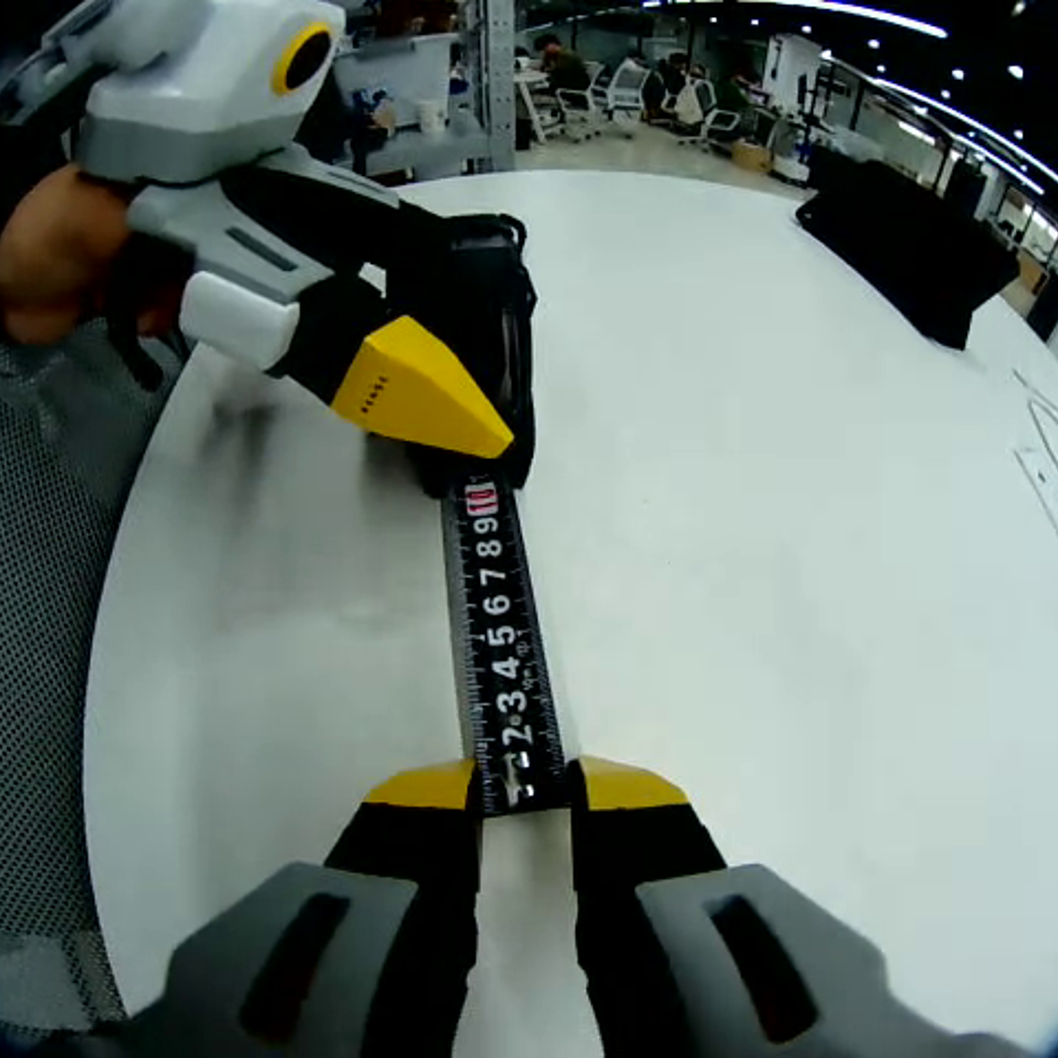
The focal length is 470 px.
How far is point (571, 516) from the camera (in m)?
0.166
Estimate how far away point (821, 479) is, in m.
0.174
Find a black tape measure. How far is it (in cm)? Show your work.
Pixel: (505, 688)
Opposite edges: (458, 652), (538, 636)
Apparent span = √((538 − 458)² + (652 − 636)²) = 82 px
True span ≈ 2.3 cm
Depth = focal length × true span / apparent span = 470 × 2.3 / 82 = 13.2 cm
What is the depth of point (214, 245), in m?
0.090
